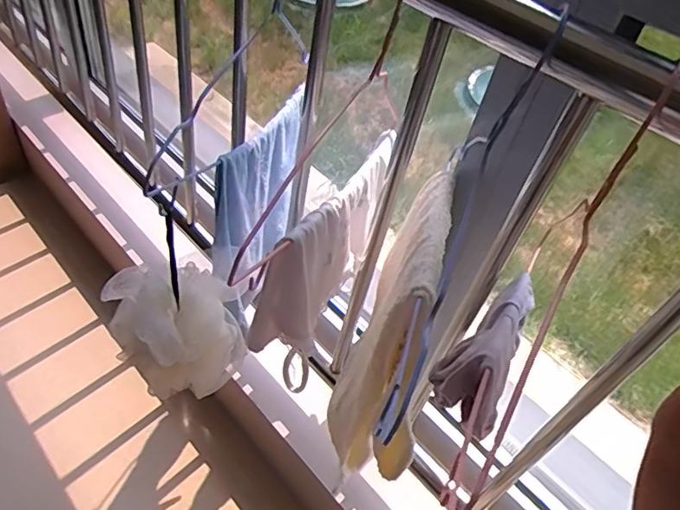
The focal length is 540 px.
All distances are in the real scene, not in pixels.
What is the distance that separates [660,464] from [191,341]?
39.5 centimetres

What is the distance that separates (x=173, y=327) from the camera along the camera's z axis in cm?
51.6

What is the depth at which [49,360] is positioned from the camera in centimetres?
101.2

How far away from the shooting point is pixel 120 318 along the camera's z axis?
547 mm

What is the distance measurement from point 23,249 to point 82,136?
0.365 m

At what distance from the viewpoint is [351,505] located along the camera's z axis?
0.784m

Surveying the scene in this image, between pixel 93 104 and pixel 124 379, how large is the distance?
22.25 inches

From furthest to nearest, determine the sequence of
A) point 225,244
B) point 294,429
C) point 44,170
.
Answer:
point 44,170 > point 294,429 > point 225,244

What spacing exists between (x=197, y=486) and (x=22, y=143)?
3.070 feet

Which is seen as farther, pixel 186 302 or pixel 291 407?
pixel 291 407

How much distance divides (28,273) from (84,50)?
533 mm

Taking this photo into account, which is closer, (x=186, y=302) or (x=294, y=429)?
(x=186, y=302)

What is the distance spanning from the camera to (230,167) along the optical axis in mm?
542

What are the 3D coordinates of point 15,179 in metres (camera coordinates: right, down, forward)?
(-0.838, -0.193, 1.333)

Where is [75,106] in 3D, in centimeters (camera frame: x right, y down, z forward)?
(-58.2, -32.8, 114.9)

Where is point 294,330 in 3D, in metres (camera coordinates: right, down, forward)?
(-0.044, 0.072, 0.511)

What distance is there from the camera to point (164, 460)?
94.0cm

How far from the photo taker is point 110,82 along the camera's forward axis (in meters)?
0.957

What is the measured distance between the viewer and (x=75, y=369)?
3.359 feet

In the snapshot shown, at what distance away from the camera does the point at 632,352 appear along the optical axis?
0.427 m

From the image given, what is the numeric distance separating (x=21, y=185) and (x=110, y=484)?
0.844m

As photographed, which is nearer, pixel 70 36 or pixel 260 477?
pixel 260 477

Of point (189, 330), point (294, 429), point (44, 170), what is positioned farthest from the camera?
point (44, 170)
